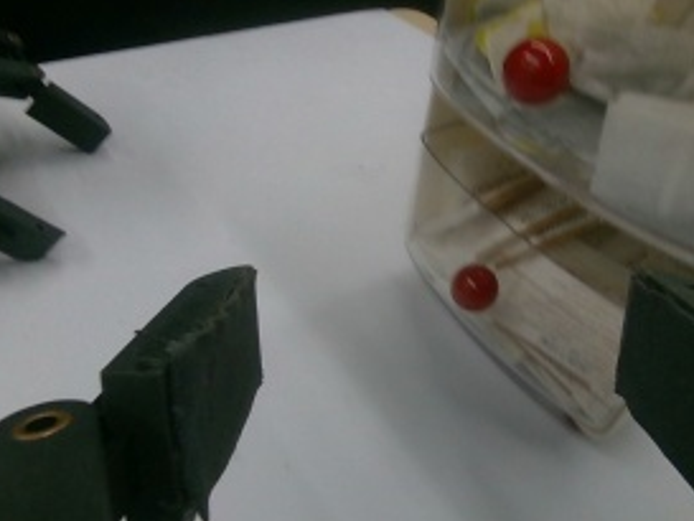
Between point 621,62 and point 31,166, the lens is nearest to point 621,62.
Between point 316,321 and point 197,374, the nearer to the camera turns out to be point 197,374.
From where the picture was taken, point 608,354 is about 18.1 cm away.
By my estimate, point 377,224 is 30.2 cm from the camera.
The estimated depth of point 313,463 from the camera is 20.3 cm.
The 3D distance between point 316,321 and point 197,374 comes to 17.9 cm.
Going straight from point 621,62 to point 377,224 covers 17.5 cm.
